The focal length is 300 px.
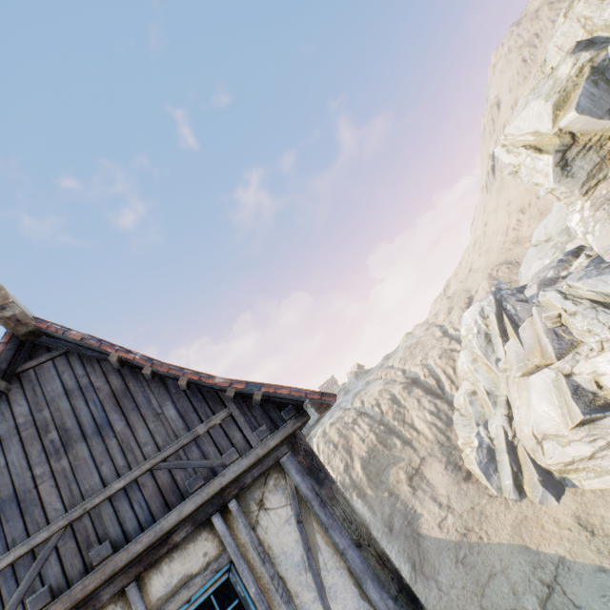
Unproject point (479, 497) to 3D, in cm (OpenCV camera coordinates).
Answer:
(1246, 1369, 2173)

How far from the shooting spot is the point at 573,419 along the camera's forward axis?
18.6m

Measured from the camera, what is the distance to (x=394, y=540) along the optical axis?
23.1m

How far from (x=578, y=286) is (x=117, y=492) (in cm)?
2610

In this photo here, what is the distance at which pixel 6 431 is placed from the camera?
3219 mm

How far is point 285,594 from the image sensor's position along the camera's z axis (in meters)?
2.98

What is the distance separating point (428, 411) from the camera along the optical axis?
107 feet

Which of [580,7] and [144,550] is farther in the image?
[580,7]

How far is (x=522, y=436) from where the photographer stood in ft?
70.1

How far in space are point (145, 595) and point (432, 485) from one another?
2862 cm

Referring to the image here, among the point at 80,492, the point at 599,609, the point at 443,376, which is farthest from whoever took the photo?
the point at 443,376

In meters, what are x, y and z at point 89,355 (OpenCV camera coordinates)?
(-2.67, 0.62, 3.77)

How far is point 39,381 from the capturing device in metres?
3.54

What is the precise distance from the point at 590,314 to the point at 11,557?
26019mm

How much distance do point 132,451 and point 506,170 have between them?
36.5 meters

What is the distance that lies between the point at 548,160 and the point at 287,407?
29.3m

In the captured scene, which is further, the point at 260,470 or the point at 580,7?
the point at 580,7

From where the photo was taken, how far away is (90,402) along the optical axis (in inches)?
138

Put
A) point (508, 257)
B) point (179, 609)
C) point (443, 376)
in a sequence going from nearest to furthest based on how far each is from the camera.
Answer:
point (179, 609)
point (443, 376)
point (508, 257)

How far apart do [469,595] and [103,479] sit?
22.7 metres

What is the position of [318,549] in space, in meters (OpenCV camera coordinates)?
(0.15, 2.61, 3.25)

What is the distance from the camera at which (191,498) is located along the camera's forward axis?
3.14 m

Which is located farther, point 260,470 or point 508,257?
point 508,257
